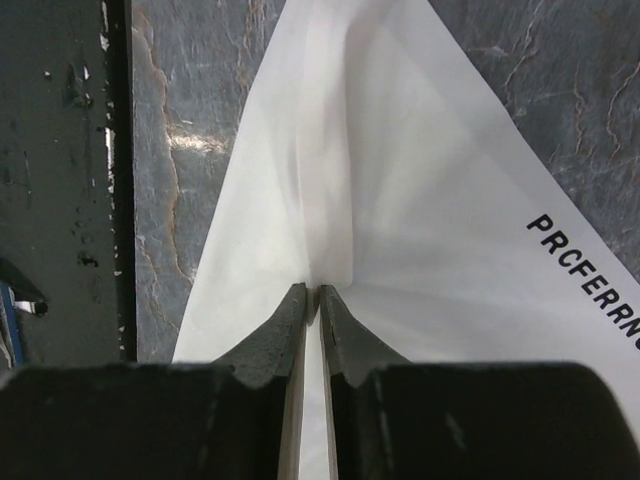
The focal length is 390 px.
Please tell me whether the spot at (113,213) or the spot at (614,243) is farther from the camera.
the spot at (113,213)
Please tell me whether the spot at (604,92) or the spot at (19,351) is farther from the camera.
the spot at (19,351)
Please tell me whether the spot at (385,349) or the spot at (557,174) is farther from the camera.
the spot at (557,174)
Determine whether the spot at (191,387) is positioned at a distance of less than 2 in from the camera.
yes
